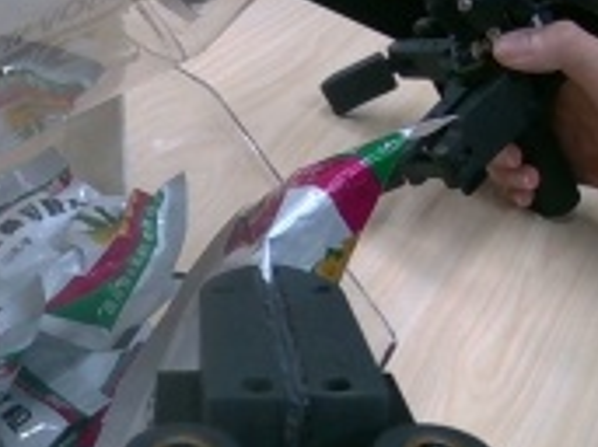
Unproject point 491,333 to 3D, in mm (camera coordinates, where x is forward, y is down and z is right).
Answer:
(355, 50, 85)

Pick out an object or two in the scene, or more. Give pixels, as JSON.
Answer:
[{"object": "sachet", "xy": [309, 225]}]

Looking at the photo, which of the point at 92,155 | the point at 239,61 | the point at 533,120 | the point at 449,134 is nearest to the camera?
the point at 92,155

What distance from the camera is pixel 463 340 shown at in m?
0.345

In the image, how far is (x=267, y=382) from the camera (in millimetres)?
81

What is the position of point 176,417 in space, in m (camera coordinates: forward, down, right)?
(0.086, 0.022, -0.014)

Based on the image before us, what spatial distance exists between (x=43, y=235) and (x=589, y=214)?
346mm

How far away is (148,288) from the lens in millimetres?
209

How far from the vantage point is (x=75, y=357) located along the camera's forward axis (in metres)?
0.200

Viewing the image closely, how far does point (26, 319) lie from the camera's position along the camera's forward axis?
185 mm

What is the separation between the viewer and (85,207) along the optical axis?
0.731 feet

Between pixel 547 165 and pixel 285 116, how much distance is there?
0.148 metres

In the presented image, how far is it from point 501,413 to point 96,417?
182 mm

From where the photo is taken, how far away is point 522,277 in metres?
0.396

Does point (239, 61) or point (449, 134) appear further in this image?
point (239, 61)

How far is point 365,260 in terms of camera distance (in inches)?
14.57

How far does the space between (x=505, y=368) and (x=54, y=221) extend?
0.211 m

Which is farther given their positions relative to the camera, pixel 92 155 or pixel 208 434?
pixel 92 155
